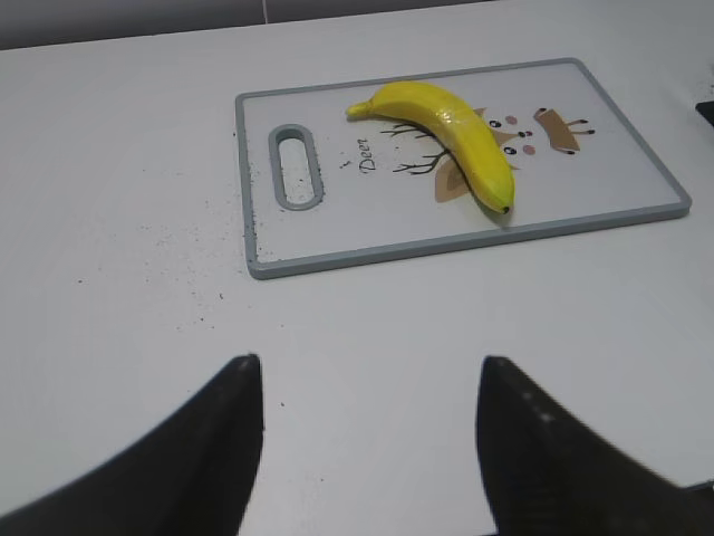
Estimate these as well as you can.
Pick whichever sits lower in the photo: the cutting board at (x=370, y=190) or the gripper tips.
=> The gripper tips
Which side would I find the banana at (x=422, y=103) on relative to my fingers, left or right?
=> Right
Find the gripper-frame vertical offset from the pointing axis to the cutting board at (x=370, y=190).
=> Down by 0.040 meters
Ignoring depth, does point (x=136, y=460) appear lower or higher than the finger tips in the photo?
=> Lower
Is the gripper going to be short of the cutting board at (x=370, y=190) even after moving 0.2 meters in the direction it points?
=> Yes
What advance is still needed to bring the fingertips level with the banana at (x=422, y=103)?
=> Roughly 0.401 meters
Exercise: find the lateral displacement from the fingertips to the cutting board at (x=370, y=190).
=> Right by 0.005 meters
